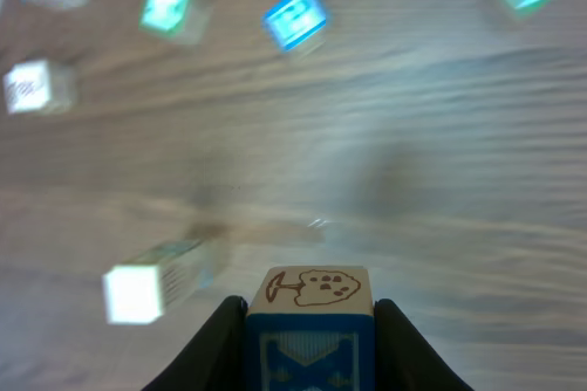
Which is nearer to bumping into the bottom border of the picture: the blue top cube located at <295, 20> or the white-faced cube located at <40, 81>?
the white-faced cube
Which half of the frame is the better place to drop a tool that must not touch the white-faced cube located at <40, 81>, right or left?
right
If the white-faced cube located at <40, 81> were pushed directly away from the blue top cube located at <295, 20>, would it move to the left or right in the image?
left
